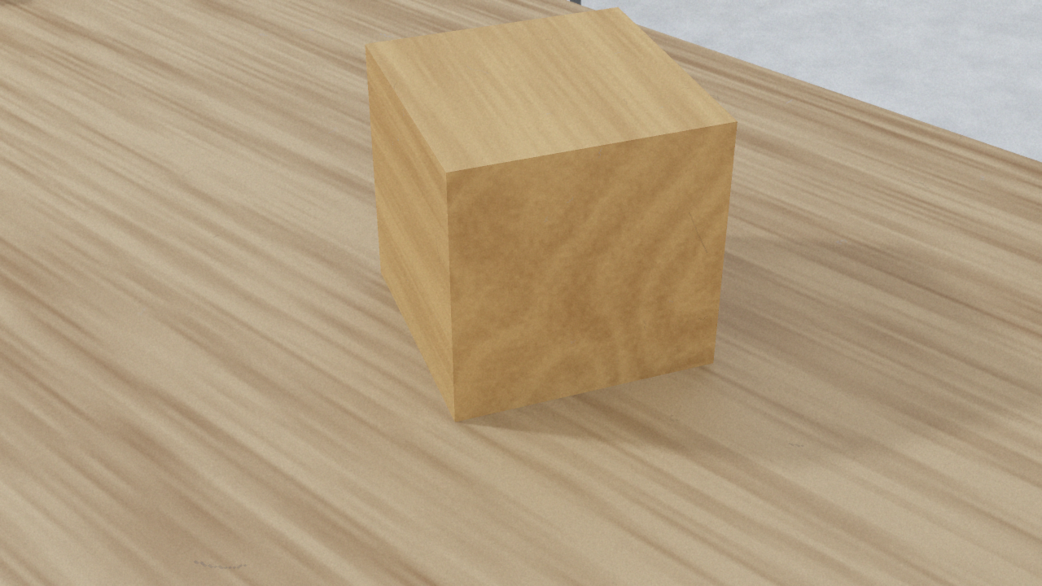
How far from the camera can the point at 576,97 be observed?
0.917 ft

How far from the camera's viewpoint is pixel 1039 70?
1.986 metres

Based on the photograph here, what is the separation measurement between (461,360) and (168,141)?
15.1 centimetres

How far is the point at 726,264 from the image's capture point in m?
0.337

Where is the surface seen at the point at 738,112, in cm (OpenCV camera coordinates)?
(6.4, -5.3, 40.3)

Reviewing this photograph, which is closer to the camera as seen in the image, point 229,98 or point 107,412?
point 107,412

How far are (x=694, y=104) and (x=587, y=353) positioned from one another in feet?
0.185

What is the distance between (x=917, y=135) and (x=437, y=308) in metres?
0.175

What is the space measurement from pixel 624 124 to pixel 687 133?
0.012m

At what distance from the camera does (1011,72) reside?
78.02 inches

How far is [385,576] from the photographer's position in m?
0.252

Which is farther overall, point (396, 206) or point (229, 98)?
point (229, 98)

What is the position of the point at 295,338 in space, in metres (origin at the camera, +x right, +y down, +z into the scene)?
(-0.051, 0.010, 0.312)

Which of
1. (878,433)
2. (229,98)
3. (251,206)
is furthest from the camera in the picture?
(229,98)

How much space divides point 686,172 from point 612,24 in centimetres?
5.2

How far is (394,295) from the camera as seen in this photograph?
324mm

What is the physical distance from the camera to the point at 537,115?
27.3 cm

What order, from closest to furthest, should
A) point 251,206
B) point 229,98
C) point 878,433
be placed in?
point 878,433 < point 251,206 < point 229,98

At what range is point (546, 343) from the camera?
11.23 inches

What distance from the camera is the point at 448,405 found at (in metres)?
0.291

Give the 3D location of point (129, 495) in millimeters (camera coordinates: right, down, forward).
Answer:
(-77, 40, 270)

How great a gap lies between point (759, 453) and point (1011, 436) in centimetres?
5.3
